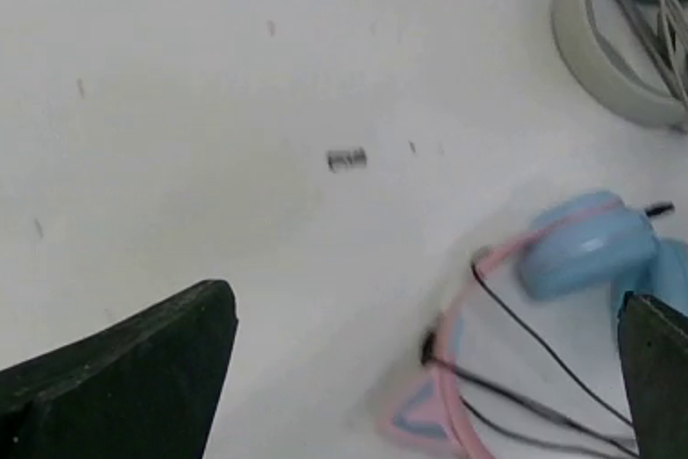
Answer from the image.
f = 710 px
Tell me the along-axis distance from the gripper's tips to the cat ear located at (418, 418). [mm] Digits only. 89
How big is the sideways gap from the hand to the cat ear located at (418, 418), and which way (mm)? Digits only. Use signs: + is right. -14
